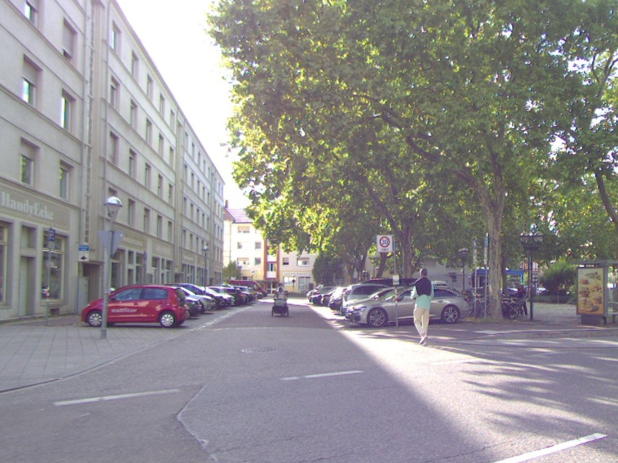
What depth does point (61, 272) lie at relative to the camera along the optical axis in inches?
1034

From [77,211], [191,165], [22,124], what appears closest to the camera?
[22,124]

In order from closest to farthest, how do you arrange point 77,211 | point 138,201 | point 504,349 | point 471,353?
point 471,353 → point 504,349 → point 77,211 → point 138,201

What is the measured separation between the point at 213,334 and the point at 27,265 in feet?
37.5

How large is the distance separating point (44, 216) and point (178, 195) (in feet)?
94.8

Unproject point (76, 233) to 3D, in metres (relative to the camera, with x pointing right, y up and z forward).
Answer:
(-10.79, -0.14, 27.49)

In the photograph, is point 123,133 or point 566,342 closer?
point 566,342

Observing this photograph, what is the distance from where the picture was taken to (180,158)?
5344 cm

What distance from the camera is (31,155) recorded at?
23.6 meters

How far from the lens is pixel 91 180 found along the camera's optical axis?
30.3 metres

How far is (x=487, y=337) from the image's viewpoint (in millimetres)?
14082

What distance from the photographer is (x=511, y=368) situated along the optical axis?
867 cm

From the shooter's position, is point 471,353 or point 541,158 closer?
point 471,353

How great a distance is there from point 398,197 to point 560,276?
20.1 m

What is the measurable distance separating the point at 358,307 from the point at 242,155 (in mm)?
18044

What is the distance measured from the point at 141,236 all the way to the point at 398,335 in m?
28.9

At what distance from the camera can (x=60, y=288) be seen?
26210 millimetres

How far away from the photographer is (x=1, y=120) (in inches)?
827

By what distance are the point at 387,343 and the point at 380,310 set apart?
25.1 ft

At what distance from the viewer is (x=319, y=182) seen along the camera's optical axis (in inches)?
1572

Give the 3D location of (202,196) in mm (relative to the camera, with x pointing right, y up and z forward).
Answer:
(-12293, 3882, 67470)

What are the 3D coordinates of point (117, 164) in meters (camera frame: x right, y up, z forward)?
(-11.05, 3.72, 34.36)

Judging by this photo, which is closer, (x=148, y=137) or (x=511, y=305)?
(x=511, y=305)
